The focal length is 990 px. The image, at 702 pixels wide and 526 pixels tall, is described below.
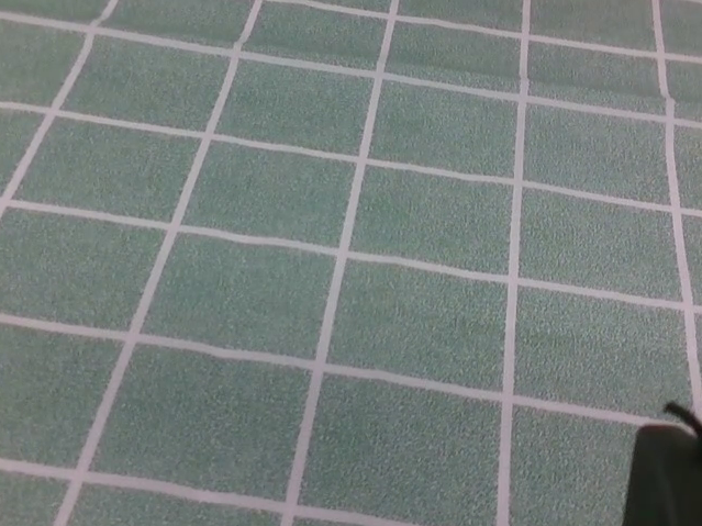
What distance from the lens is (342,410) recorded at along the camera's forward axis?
247mm

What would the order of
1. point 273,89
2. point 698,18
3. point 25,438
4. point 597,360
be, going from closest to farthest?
point 25,438 < point 597,360 < point 273,89 < point 698,18

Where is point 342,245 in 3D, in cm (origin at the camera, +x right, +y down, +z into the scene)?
(-0.3, -0.5, 28.3)

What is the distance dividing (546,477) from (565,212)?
91mm

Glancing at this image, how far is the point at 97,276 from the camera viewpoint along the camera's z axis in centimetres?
26.9

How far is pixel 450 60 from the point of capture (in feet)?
1.128

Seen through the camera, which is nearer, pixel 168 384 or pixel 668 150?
pixel 168 384

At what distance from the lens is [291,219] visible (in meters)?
0.289

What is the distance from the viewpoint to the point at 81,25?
34.0 cm

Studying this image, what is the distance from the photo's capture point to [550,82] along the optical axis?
34.0 cm

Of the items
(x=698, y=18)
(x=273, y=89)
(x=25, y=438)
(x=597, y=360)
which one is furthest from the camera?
(x=698, y=18)

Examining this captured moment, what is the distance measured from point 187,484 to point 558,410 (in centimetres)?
9.4

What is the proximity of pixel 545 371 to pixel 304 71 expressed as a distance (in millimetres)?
136

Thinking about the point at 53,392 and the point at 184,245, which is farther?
the point at 184,245

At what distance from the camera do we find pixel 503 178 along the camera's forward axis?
0.307m

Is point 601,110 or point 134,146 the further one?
point 601,110

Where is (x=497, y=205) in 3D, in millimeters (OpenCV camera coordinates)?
(44, -17, 299)

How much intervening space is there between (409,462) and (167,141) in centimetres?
13.0

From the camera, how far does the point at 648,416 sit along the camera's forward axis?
0.254 metres

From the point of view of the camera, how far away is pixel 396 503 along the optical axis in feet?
0.761

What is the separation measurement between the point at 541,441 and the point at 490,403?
0.016 meters

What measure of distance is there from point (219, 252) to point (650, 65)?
0.174 metres

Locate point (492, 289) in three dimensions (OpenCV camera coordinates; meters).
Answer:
(0.040, 0.007, 0.277)
